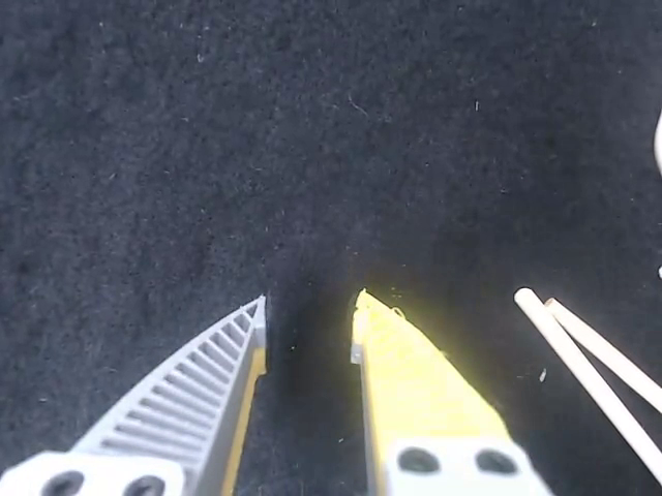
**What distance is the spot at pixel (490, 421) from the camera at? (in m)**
about 0.085 metres

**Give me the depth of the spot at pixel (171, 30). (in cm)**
about 13.6 centimetres

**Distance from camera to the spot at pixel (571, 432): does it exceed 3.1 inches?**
yes

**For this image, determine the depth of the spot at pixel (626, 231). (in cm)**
about 14.2 centimetres

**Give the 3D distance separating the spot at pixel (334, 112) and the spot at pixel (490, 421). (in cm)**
about 9.2 centimetres

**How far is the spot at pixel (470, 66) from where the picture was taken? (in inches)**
about 5.5 inches

